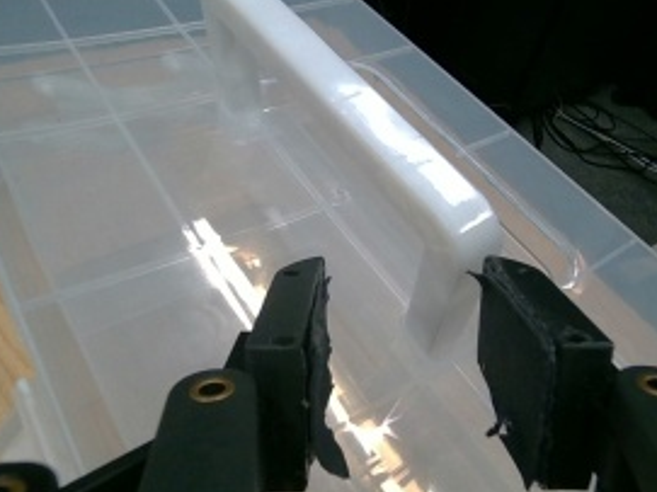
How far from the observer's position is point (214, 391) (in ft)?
0.228

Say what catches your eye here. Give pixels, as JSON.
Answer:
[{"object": "box handle", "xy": [357, 129]}]

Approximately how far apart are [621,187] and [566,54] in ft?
1.449

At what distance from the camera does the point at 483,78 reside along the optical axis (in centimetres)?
155.2

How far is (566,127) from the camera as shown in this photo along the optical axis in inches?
68.69

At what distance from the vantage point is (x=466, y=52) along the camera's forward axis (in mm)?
1529

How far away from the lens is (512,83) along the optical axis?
4.933 ft

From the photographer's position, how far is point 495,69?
1507mm

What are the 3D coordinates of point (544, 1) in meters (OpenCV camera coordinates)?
(0.542, -0.613, 1.300)

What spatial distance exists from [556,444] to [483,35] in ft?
5.152

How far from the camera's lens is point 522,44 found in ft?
4.613

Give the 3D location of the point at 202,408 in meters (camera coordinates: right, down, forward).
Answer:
(-0.015, 0.020, 0.064)

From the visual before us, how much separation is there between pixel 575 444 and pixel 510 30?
1.533 meters

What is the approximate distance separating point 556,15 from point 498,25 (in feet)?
0.520

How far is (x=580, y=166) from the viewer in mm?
1623
